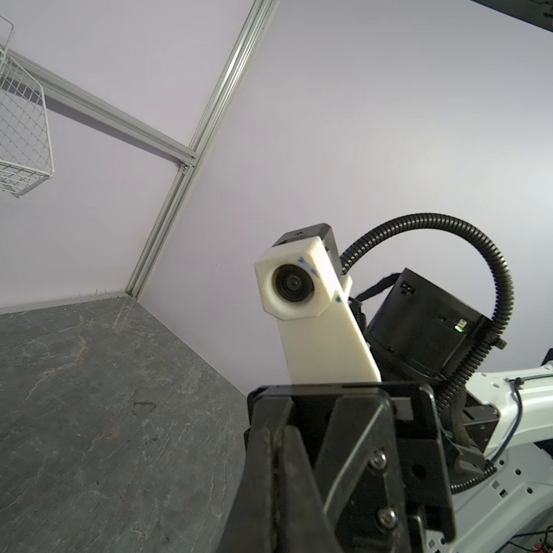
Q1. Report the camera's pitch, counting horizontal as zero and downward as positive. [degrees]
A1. 12

